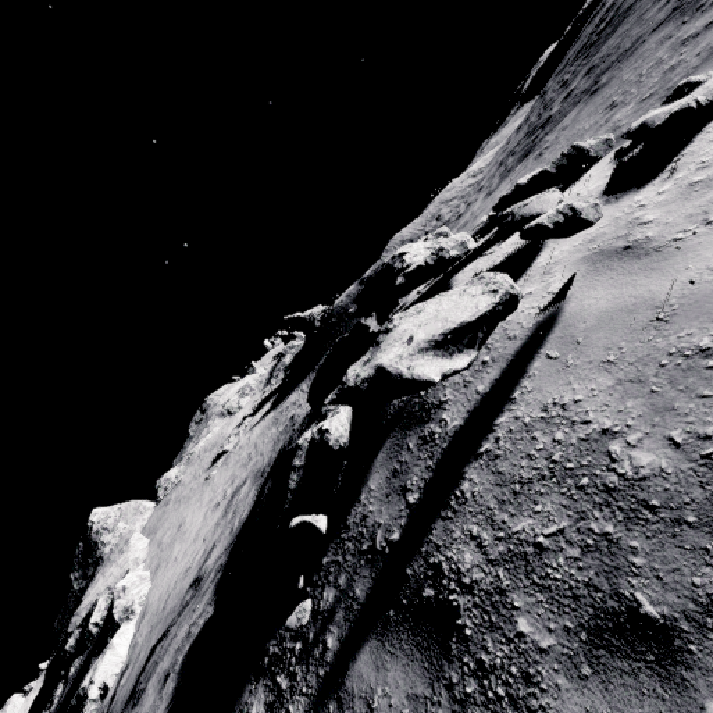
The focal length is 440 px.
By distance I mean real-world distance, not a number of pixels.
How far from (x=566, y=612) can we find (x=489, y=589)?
1.78ft

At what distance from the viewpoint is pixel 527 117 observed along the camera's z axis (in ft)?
80.0

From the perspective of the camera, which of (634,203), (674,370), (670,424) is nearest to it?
(670,424)

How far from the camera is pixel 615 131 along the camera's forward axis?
6.79 meters

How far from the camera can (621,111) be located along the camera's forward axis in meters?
7.10

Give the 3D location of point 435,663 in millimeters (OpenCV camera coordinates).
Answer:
(492, 1899, 2569)

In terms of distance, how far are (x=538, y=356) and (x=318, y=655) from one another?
3127 mm

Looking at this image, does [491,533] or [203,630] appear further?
[203,630]

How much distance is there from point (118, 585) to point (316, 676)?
2892cm

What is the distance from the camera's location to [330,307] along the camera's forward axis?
41211 millimetres

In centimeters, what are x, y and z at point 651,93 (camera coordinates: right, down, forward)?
(423, -372, 644)

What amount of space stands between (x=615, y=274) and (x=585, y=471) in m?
1.73

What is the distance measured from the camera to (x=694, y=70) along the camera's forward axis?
559cm

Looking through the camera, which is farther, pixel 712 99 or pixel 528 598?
pixel 712 99

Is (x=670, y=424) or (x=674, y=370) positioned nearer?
(x=670, y=424)

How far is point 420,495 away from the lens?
12.2 feet

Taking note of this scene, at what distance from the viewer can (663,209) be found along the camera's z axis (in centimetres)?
357

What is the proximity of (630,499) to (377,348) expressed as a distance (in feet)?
5.38

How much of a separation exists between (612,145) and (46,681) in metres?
46.2

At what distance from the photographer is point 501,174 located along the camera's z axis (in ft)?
54.2

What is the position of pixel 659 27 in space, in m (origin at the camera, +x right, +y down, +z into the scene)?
(5.58, -5.99, 8.35)

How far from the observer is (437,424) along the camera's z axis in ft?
13.8

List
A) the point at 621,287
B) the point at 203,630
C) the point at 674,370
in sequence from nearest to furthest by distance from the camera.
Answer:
the point at 674,370 → the point at 621,287 → the point at 203,630
